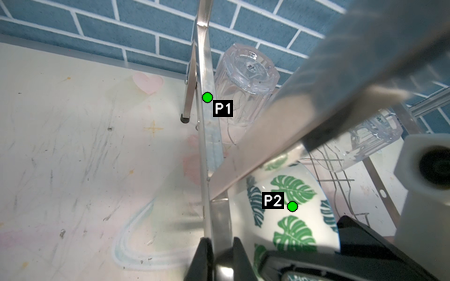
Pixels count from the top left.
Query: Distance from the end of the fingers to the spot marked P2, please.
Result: 0.049 m
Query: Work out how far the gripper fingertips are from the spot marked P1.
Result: 0.085 m
